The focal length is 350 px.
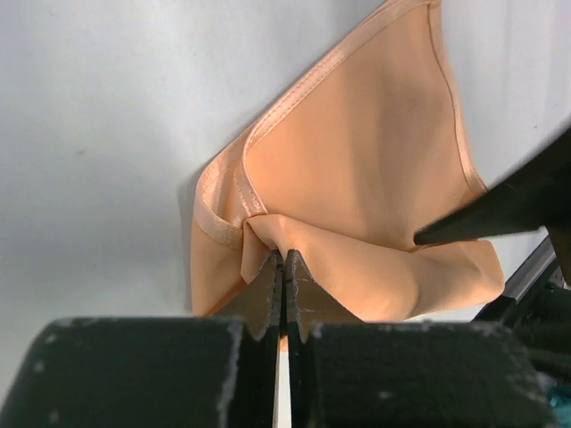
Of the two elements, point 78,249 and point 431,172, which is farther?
point 431,172

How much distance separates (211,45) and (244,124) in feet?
0.10

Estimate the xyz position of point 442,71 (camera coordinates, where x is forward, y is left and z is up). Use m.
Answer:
(0.225, -0.101, 0.095)

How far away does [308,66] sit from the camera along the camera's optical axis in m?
0.16

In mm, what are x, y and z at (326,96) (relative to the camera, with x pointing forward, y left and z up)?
(168, -18, 58)

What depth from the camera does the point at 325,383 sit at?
0.103 ft

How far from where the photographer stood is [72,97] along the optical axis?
106 millimetres

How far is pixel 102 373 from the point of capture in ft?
0.10

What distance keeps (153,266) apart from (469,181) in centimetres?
23.9

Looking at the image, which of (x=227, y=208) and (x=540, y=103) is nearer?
(x=227, y=208)

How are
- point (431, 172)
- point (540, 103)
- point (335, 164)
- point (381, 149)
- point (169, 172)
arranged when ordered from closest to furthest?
1. point (169, 172)
2. point (335, 164)
3. point (381, 149)
4. point (431, 172)
5. point (540, 103)

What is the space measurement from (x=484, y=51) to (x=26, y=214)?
0.30m

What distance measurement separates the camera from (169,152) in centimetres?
12.7

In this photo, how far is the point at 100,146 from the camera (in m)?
0.11

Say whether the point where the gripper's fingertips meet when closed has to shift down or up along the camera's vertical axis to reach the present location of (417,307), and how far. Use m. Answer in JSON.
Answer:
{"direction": "down", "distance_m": 0.035}

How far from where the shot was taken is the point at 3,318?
4.08 inches

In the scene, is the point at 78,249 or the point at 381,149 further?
the point at 381,149

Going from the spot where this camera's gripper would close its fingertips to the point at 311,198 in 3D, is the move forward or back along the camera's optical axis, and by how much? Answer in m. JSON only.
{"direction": "forward", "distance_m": 0.023}

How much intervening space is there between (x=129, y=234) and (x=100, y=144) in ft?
0.10

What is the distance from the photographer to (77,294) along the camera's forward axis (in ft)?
0.38

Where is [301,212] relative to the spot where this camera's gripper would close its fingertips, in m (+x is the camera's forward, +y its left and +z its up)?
(0.020, -0.008, 0.020)

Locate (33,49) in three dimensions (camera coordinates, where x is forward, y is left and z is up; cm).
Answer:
(9.8, 7.2, 4.7)

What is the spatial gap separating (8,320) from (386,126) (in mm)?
190

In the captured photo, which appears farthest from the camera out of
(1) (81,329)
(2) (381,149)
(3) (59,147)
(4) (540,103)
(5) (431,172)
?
(4) (540,103)

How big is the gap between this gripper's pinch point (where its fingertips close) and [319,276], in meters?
0.02

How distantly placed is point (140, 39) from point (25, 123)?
4.4 centimetres

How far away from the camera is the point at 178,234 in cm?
13.5
